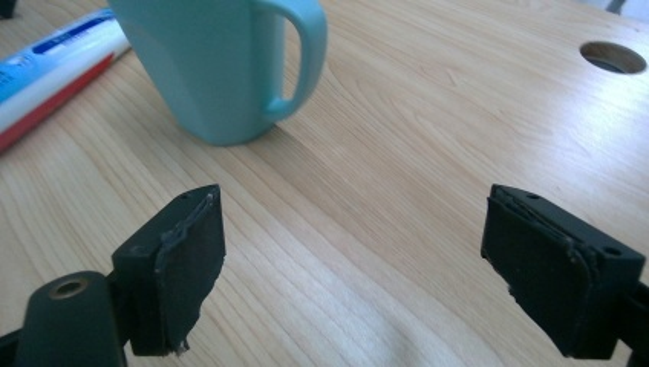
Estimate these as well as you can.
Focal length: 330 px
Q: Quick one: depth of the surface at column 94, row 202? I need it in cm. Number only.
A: 18.4
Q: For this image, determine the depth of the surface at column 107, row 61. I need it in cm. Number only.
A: 25.6
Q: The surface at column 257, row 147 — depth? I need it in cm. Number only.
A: 21.0
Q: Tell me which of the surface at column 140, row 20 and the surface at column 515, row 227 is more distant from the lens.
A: surface at column 140, row 20
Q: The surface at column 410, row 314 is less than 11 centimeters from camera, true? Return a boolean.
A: False
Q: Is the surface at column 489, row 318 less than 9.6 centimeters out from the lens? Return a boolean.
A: False
